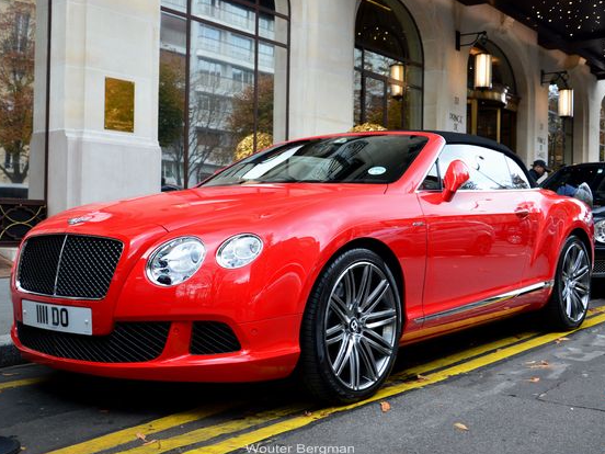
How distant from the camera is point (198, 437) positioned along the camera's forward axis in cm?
332

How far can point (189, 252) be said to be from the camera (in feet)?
11.2

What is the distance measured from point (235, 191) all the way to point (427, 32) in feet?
46.5

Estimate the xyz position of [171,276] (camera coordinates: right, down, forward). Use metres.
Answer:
(-0.59, 0.22, 3.37)

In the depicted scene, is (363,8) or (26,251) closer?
(26,251)

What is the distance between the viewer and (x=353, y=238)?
3788 mm

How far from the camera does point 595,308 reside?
7.40 meters

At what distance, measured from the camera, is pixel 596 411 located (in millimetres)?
3788

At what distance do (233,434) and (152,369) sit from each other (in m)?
0.47

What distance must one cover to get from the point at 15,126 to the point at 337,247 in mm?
7360

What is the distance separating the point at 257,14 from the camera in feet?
42.4

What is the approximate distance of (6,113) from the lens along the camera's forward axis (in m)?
9.65

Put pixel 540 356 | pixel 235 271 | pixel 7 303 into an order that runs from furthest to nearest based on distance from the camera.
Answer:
pixel 7 303 → pixel 540 356 → pixel 235 271

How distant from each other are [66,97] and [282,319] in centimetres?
714

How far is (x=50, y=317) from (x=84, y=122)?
642cm

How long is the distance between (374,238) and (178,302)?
1.13m

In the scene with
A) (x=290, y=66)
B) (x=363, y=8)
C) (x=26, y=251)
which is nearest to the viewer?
(x=26, y=251)

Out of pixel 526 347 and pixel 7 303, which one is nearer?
pixel 526 347

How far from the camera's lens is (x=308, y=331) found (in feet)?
11.6

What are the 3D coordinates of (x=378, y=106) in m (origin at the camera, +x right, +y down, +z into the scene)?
(1.67, -2.63, 16.40)

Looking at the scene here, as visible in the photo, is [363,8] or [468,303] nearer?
[468,303]

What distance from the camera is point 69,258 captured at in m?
3.65

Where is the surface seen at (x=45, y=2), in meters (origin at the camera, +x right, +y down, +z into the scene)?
(-3.39, -2.95, 9.85)
